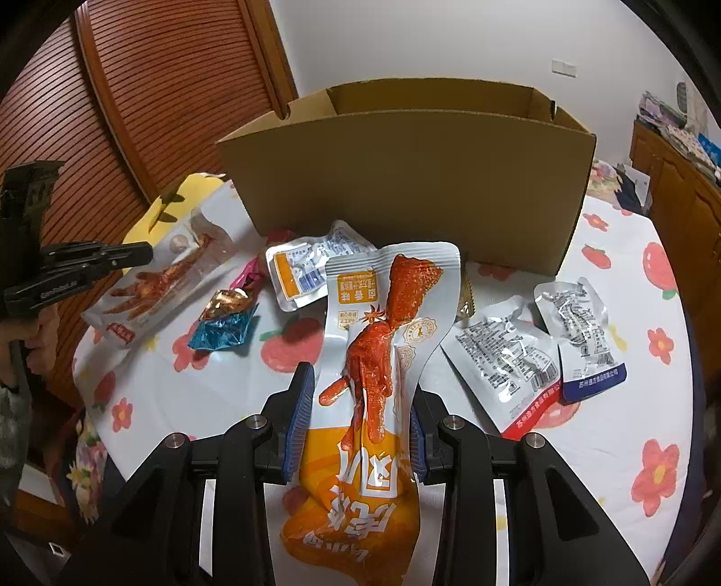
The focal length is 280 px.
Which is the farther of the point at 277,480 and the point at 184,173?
the point at 184,173

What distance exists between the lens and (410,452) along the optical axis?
0.086 meters

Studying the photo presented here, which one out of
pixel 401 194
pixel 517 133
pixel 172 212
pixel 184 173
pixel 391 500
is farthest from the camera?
pixel 184 173

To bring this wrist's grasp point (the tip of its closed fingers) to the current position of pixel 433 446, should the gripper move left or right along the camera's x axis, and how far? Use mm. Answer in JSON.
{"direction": "right", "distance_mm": 23}

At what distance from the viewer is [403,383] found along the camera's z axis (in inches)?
4.06

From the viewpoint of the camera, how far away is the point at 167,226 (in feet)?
1.939

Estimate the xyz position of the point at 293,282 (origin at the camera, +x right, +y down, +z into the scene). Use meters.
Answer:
(-0.041, -0.011, 0.188)

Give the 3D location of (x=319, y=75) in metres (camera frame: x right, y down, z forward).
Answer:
(-0.255, -1.695, 1.589)

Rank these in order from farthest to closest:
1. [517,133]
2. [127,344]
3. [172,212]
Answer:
[172,212] > [127,344] > [517,133]

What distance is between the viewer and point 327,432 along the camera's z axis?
0.100 m

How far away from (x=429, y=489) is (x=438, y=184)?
185mm

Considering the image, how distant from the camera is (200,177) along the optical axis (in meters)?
0.608

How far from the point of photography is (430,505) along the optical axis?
111mm

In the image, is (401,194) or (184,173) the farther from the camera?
(184,173)

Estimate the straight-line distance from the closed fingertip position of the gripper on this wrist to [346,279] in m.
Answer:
0.047

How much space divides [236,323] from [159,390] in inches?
3.93

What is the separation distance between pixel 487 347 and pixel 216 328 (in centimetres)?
19.6

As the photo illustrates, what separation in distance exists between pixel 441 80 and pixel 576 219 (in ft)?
0.877

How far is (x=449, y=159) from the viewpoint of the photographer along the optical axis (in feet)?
0.496

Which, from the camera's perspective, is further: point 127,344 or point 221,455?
point 127,344

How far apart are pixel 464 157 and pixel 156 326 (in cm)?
31.9

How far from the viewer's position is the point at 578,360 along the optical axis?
0.129m

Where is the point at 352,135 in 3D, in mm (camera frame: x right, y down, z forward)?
(0, -109, 162)

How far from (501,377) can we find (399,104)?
366 mm

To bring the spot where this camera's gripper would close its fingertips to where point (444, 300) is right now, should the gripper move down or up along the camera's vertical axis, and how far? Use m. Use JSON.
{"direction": "up", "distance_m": 0.036}

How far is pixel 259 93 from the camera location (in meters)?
0.879

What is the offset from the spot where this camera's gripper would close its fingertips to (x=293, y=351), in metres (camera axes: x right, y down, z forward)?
(-0.043, 0.001, 0.064)
